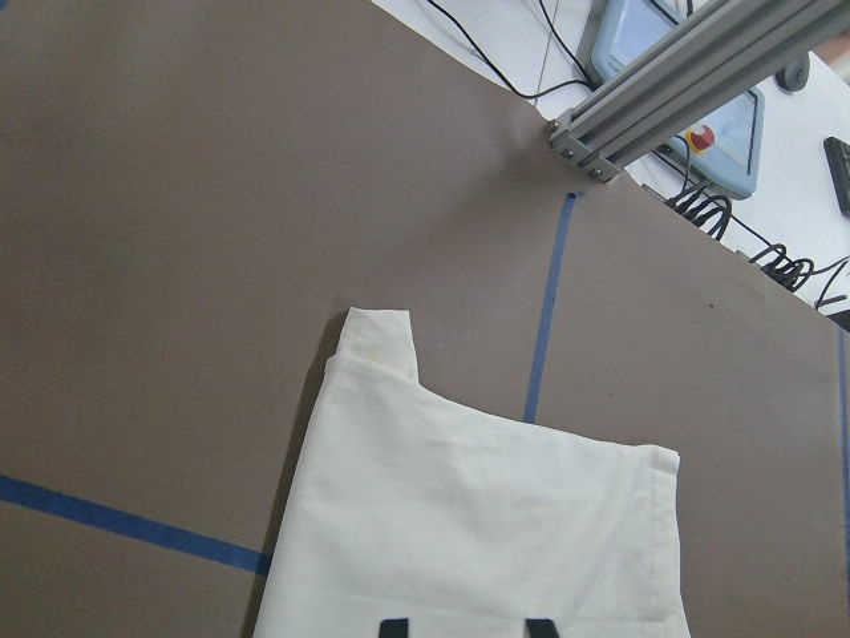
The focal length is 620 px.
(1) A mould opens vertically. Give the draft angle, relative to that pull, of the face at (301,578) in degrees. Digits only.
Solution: 87
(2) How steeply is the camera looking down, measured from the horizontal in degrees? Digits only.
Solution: 55
